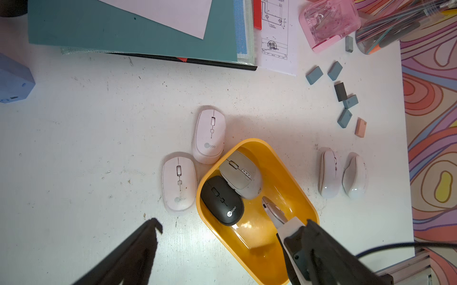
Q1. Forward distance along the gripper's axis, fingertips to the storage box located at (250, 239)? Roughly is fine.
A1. 15 cm

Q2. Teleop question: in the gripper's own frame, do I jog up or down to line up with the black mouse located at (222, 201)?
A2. down

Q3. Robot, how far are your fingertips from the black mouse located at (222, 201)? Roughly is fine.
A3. 21 cm

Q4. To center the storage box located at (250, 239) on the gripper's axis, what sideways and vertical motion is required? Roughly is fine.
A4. right by 5 cm, down by 24 cm

